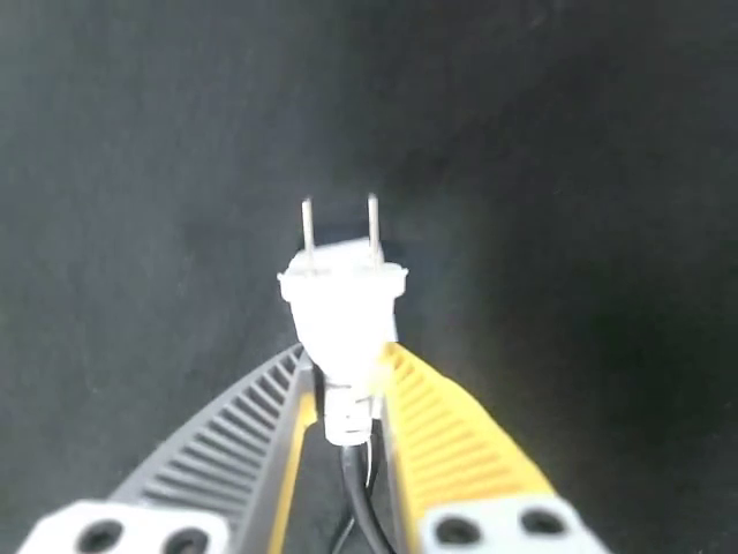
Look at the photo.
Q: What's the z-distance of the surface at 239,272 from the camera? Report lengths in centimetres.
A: 18.1 centimetres
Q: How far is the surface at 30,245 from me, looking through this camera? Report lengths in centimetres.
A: 18.4 centimetres
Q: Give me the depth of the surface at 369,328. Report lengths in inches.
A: 4.8 inches
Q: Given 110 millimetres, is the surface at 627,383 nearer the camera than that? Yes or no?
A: no
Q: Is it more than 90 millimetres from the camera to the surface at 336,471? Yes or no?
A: yes
